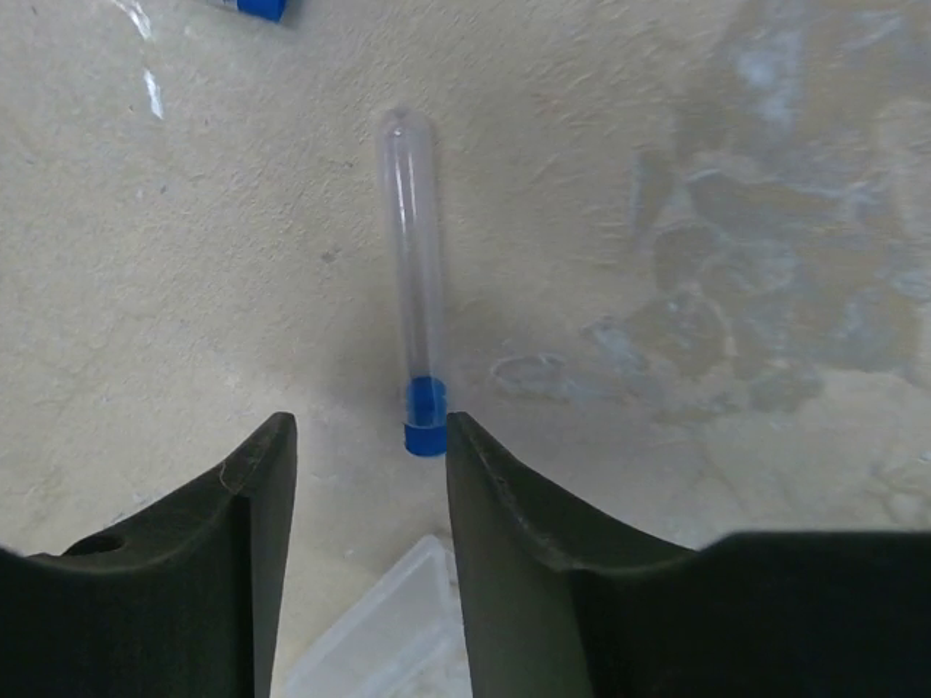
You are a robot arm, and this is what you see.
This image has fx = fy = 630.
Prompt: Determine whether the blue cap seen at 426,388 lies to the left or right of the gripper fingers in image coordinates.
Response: right

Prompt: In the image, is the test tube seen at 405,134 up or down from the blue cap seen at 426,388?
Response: up

